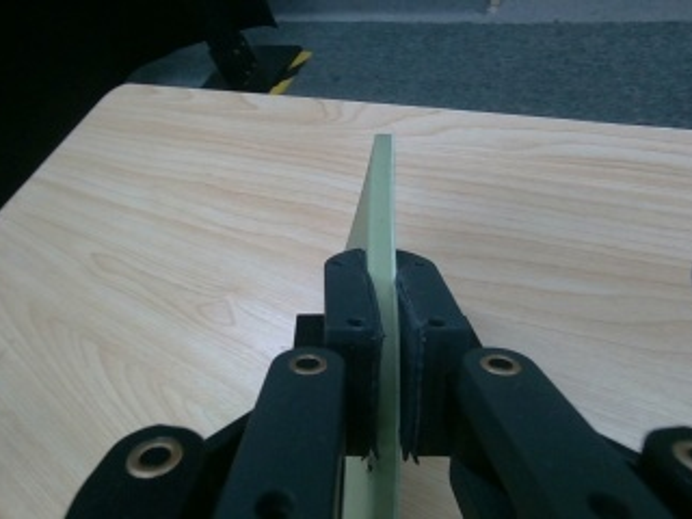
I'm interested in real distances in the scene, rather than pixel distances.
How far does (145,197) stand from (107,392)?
6.29 inches

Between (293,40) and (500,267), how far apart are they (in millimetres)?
1553

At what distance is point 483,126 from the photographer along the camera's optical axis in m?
0.297

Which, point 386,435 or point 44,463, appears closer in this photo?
point 386,435

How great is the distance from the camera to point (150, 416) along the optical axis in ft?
0.851

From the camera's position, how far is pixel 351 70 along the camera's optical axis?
137.8 centimetres

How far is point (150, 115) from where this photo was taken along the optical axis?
0.437 meters

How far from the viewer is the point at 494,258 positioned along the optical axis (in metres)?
0.246

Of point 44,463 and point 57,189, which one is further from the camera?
point 57,189

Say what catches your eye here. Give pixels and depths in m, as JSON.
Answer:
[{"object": "plate", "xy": [375, 217], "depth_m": 0.113}]

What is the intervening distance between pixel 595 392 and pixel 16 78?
1.299 metres

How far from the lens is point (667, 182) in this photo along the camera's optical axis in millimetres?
238

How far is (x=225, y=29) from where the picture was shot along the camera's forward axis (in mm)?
1407

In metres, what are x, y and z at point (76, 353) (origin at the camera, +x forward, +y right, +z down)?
(0.304, -0.177, 0.062)

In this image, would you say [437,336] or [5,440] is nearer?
[437,336]

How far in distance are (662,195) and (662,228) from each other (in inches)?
0.78

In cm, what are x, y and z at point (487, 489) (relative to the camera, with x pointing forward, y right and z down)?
(6.7, 2.0, 3.3)

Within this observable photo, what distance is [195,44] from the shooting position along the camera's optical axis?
1.575 m
